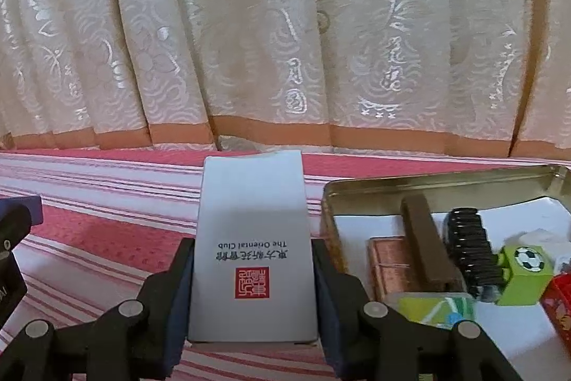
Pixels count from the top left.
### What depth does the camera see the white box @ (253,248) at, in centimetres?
11 centimetres.

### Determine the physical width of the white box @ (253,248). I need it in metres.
0.04 metres.

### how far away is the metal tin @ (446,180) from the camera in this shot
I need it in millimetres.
243 millimetres.

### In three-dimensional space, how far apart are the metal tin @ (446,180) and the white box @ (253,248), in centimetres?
22 centimetres.

